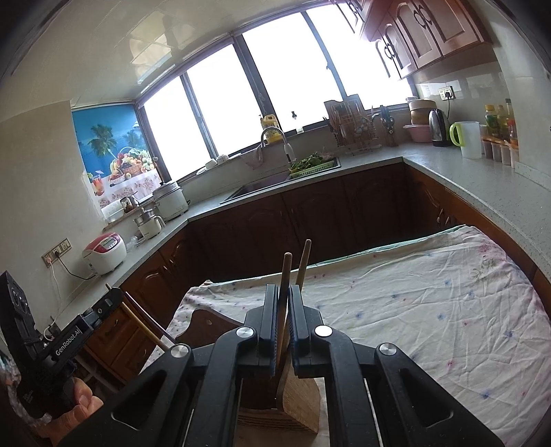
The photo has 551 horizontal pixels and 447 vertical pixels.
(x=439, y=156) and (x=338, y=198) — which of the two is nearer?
(x=439, y=156)

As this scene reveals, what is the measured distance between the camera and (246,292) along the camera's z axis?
19.18 inches

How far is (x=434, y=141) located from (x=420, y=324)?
3.844ft

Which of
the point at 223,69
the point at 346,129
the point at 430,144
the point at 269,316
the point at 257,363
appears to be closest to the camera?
the point at 257,363

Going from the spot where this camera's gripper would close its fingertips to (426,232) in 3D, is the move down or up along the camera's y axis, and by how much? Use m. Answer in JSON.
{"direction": "up", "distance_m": 0.054}

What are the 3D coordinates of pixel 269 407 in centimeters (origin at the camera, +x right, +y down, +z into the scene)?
(-0.9, 14.3, 13.4)

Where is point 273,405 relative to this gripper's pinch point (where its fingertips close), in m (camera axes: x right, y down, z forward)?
(-0.007, 0.105, 0.006)

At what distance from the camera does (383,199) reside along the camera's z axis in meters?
1.058

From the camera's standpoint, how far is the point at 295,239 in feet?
4.276

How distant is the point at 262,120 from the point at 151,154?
134.5 cm

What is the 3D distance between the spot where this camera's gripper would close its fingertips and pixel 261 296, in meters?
0.344

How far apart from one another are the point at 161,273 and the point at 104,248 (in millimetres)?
394

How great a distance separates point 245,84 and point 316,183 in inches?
49.73

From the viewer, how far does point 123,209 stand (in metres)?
1.424

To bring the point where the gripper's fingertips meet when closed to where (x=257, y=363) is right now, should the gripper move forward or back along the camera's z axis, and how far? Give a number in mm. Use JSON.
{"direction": "back", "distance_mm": 64}

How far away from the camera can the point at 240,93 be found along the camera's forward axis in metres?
1.583

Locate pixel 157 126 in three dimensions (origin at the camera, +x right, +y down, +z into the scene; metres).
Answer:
(-1.366, -1.217, 1.842)

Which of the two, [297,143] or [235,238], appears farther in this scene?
[297,143]

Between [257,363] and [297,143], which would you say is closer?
[257,363]

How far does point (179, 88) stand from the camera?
1609mm

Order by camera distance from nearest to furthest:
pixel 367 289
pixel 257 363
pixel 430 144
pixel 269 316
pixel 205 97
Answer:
pixel 257 363, pixel 269 316, pixel 367 289, pixel 430 144, pixel 205 97

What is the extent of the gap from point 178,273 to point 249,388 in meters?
1.242

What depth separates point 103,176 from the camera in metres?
1.311

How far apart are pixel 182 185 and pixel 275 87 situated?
4.255 ft

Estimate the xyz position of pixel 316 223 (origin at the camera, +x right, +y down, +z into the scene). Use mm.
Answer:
(210, -71, 1221)

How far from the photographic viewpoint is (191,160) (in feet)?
6.484

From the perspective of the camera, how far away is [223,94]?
1609 mm
